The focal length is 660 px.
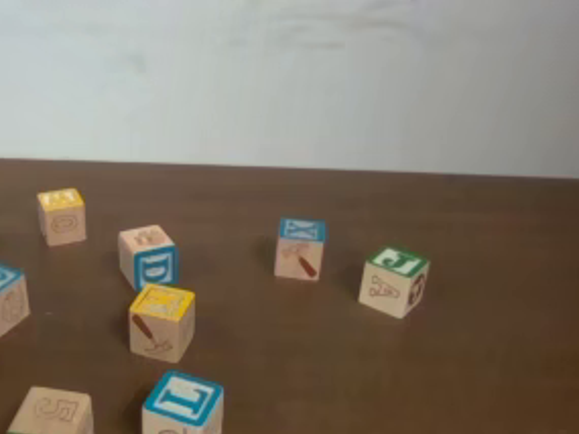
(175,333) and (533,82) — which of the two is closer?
(175,333)

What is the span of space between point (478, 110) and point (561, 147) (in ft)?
0.28

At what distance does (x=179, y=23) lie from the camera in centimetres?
57.0

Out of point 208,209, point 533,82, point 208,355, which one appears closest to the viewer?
point 208,355

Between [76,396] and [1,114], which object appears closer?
[76,396]

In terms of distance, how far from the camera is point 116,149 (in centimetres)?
61.8

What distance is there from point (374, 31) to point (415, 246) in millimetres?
193

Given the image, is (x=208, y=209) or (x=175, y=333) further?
(x=208, y=209)

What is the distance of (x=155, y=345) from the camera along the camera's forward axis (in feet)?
1.20

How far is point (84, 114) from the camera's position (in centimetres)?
59.8

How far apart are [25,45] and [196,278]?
28.4cm

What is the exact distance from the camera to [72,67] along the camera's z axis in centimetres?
57.7

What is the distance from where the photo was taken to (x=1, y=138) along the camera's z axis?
1.969 feet

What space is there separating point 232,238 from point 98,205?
0.395 feet

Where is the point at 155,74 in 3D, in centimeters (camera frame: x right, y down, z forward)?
(-12.1, -12.9, 58.8)

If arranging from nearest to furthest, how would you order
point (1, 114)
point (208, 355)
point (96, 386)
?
1. point (96, 386)
2. point (208, 355)
3. point (1, 114)

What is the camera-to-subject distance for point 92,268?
45.1cm

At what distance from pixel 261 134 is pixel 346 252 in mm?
171

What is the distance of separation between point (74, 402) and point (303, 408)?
123 millimetres

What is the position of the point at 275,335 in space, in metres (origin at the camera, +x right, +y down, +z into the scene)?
(-0.010, 0.072, 0.404)

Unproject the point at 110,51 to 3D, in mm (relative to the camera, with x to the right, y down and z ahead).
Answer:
(-159, -148, 574)

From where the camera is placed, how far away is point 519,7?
596 millimetres

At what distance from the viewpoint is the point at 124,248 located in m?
0.43
